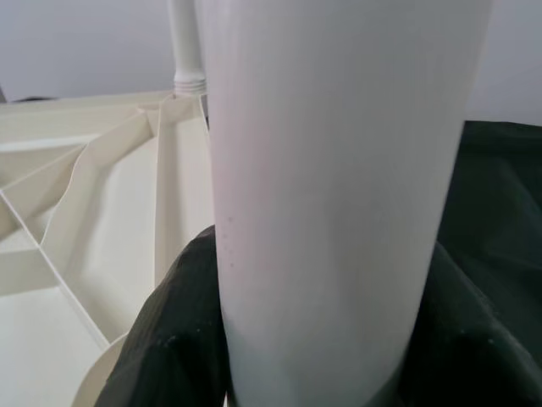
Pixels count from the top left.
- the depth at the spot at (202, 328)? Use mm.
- ~55 millimeters
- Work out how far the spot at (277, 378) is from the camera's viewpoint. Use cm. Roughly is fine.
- ~6 centimeters
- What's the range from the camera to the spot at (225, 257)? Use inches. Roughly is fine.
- ~2 inches
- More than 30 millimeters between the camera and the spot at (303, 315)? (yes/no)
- yes
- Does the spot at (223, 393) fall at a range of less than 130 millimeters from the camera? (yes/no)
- yes
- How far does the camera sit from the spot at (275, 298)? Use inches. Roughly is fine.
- ~2 inches
